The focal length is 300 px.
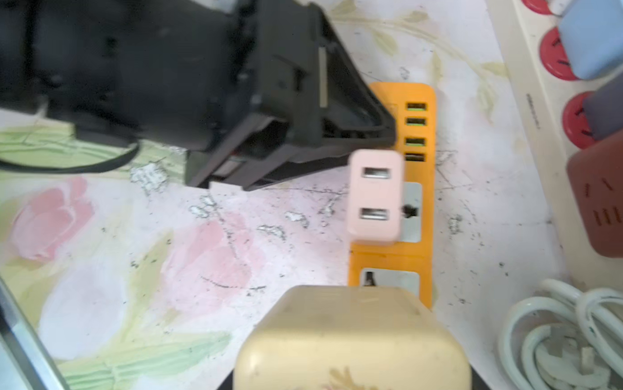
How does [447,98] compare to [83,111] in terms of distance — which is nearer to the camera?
[83,111]

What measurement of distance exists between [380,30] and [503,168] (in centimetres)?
13.5

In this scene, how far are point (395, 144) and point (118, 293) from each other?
219 mm

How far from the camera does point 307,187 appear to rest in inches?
8.74

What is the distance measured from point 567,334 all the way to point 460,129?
0.457 ft

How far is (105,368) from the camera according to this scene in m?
0.23

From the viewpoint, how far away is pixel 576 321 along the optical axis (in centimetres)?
15.5

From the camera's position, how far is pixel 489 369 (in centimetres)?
17.8

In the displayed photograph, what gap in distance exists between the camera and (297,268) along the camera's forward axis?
0.698ft

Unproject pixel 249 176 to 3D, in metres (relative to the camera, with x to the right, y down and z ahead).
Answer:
(-0.030, -0.009, 0.156)

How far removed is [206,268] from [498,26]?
27.0 centimetres

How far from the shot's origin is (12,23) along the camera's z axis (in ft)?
0.31

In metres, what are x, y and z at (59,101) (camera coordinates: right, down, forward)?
(-0.080, -0.028, 0.108)

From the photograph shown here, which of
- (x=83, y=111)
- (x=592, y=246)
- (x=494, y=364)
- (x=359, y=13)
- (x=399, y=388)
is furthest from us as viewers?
(x=359, y=13)

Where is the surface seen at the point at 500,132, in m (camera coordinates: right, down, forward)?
(0.137, -0.042, 0.204)

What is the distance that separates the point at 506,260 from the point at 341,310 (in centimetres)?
16.3

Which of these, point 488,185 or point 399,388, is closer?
point 399,388

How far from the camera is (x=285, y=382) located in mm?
68

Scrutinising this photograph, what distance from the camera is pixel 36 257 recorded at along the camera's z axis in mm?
250

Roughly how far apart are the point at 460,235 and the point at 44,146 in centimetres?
32.6

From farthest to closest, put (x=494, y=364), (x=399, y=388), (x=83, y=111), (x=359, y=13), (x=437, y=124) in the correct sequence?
(x=359, y=13) → (x=437, y=124) → (x=494, y=364) → (x=83, y=111) → (x=399, y=388)

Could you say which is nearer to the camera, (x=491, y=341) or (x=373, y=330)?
(x=373, y=330)

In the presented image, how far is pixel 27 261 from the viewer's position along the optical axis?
0.25 metres
